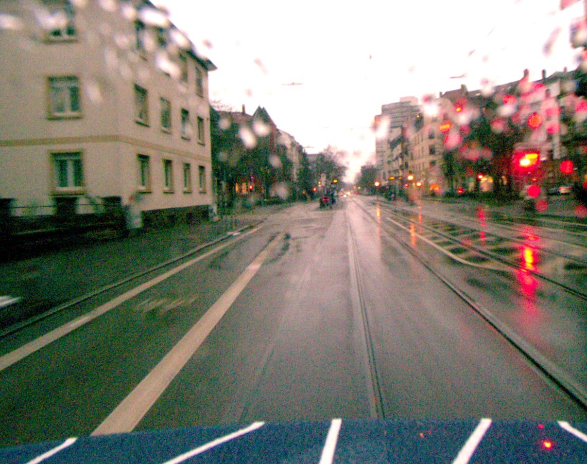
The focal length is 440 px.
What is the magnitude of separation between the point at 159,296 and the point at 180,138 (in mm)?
17542

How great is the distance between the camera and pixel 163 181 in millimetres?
21995

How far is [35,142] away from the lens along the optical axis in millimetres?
18322

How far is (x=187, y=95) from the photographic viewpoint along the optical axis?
83.1 feet

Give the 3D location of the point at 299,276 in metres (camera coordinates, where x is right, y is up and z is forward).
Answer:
(0.19, -0.88, 9.14)

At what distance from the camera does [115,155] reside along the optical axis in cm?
1800

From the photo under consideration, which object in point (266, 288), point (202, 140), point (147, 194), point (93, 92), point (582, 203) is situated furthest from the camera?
point (202, 140)

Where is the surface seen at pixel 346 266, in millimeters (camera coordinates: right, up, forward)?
(1256, -762, 10017)

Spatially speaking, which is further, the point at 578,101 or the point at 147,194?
the point at 578,101

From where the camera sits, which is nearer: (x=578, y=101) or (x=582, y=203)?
(x=582, y=203)

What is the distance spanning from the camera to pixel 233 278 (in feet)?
30.6

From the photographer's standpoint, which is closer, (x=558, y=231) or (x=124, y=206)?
(x=558, y=231)

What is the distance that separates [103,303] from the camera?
7913mm

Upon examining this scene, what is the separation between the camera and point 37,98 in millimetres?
18126

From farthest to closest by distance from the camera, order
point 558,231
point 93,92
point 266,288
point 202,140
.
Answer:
point 202,140 → point 93,92 → point 558,231 → point 266,288

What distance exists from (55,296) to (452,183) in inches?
2802

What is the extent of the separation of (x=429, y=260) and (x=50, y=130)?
15821mm

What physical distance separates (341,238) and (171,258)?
18.2 feet

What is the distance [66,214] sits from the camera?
14.8m

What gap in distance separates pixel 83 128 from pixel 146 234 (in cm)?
503

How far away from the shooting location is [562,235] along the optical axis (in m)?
12.0

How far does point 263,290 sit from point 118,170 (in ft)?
40.2

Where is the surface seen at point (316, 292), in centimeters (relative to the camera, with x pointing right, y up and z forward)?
(44, -99, 756)
